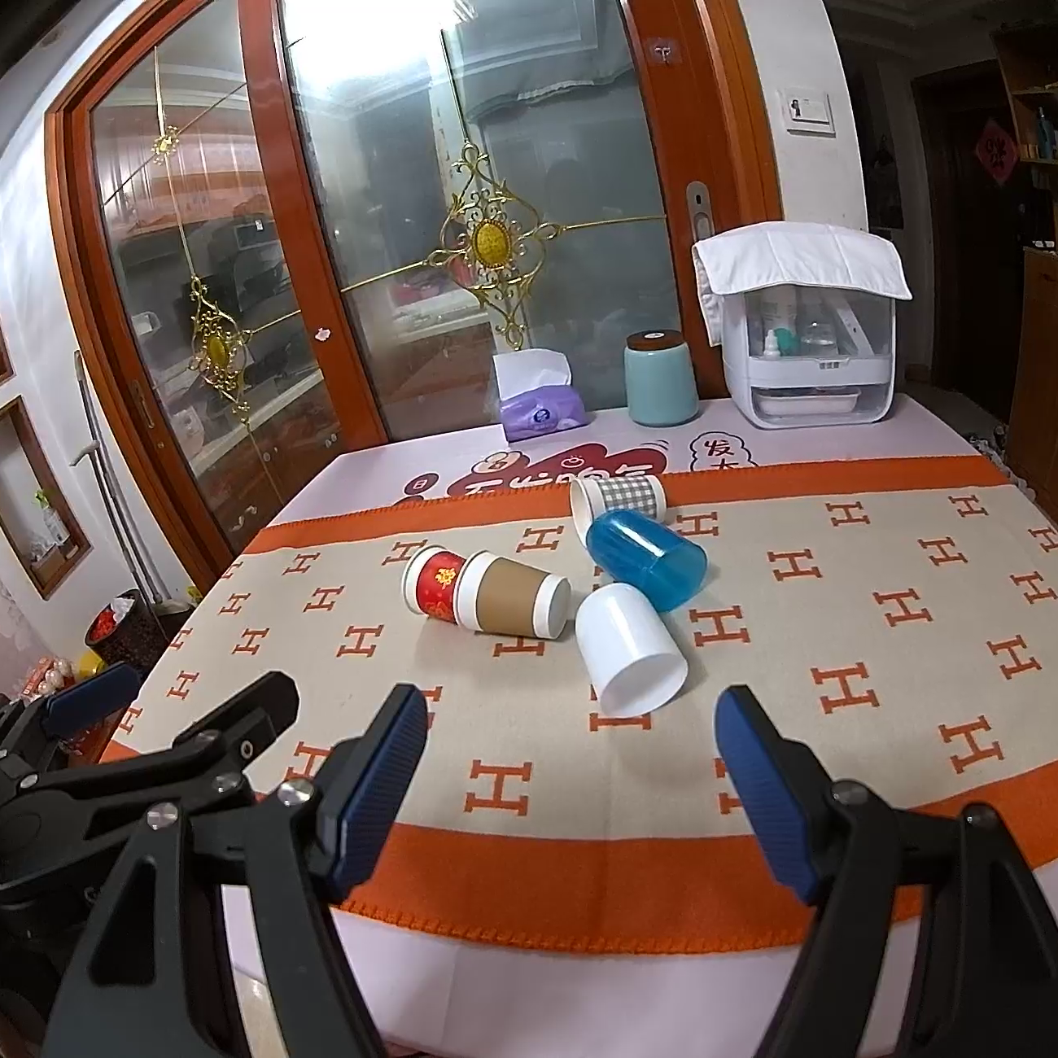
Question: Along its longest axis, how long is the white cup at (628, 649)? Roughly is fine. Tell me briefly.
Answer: 101 mm.

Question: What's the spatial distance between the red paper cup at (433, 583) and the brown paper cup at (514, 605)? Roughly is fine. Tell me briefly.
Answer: Somewhere around 82 mm.

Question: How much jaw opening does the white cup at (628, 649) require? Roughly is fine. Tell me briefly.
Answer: Around 63 mm across.

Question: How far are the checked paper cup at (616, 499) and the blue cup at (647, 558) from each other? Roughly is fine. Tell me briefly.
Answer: About 105 mm.

